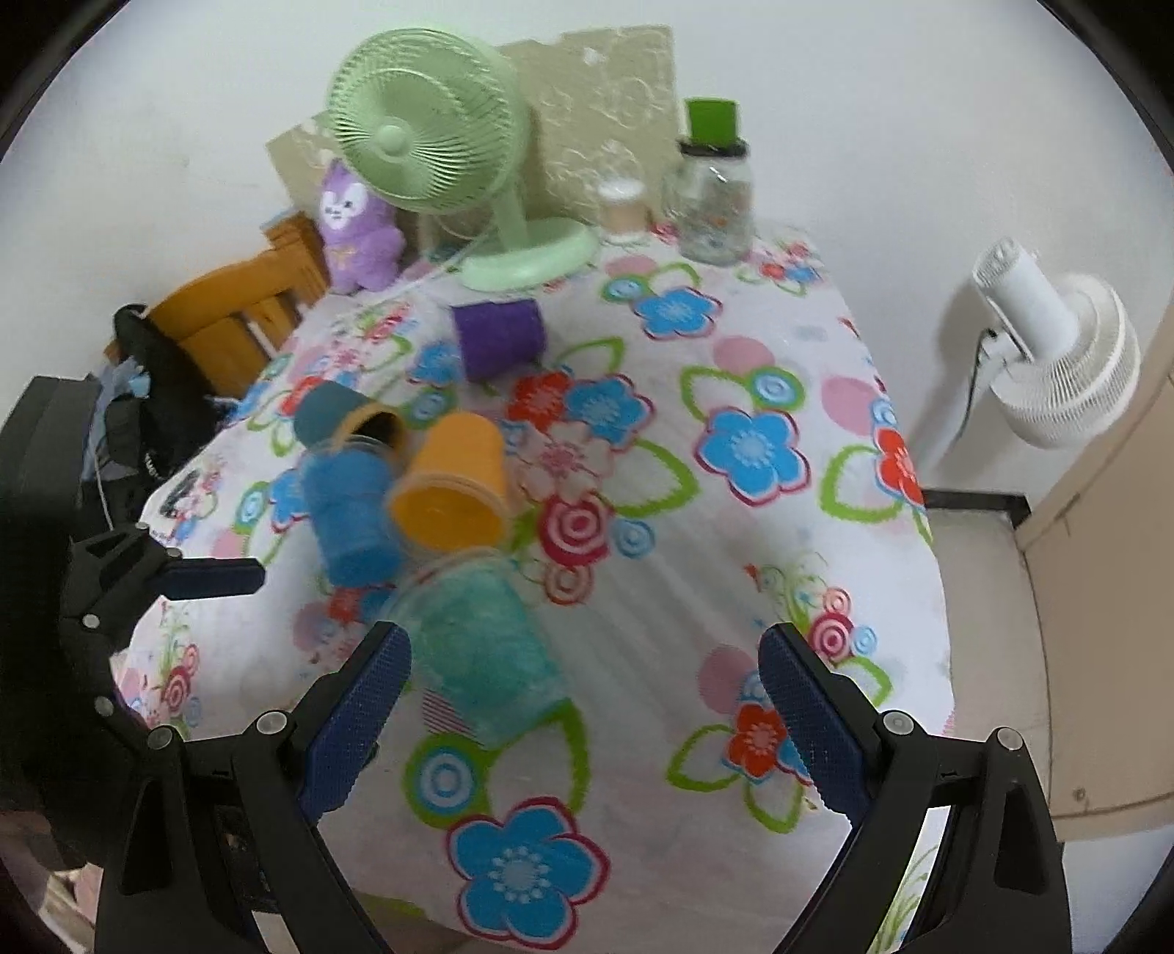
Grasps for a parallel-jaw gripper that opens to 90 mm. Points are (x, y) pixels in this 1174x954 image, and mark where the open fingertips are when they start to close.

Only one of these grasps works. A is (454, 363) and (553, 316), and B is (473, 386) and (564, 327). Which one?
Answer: A

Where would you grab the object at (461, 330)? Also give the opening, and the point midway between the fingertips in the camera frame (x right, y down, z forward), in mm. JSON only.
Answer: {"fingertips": [[453, 360], [546, 310]], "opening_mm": 90, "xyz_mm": [-68, -138, 348]}

